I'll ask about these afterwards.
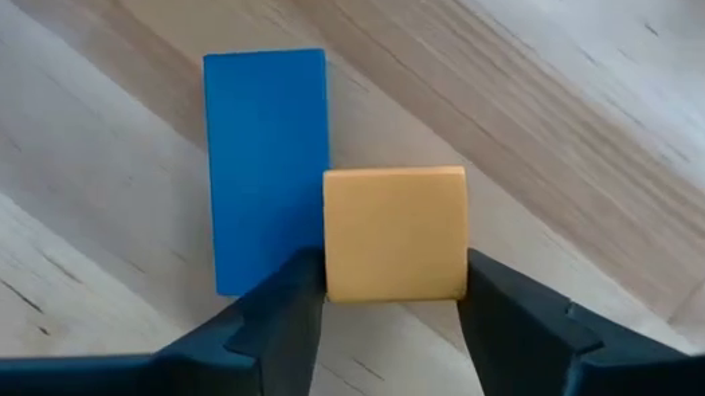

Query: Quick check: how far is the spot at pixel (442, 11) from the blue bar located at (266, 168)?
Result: 2.5 inches or so.
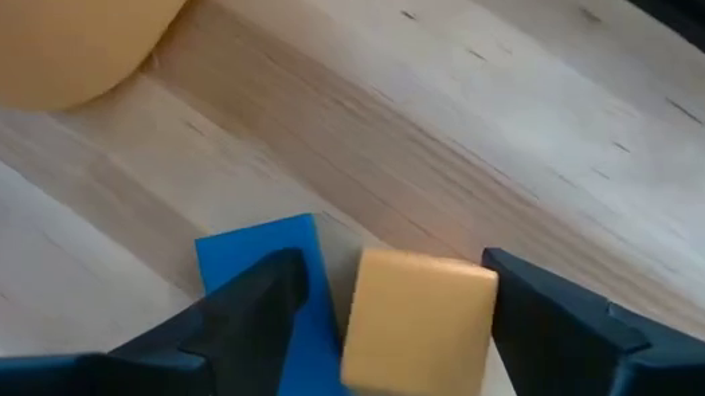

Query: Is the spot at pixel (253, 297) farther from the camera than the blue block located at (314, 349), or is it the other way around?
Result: the blue block located at (314, 349)
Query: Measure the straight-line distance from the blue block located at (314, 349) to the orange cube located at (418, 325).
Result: 1.1 inches
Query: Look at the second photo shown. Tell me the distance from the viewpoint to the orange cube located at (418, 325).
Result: Depth: 3.6 inches.
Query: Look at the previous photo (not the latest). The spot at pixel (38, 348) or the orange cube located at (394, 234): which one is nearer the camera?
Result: Pretty sure it's the orange cube located at (394, 234).
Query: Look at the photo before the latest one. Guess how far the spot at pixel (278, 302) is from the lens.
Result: It's about 3.0 inches away.
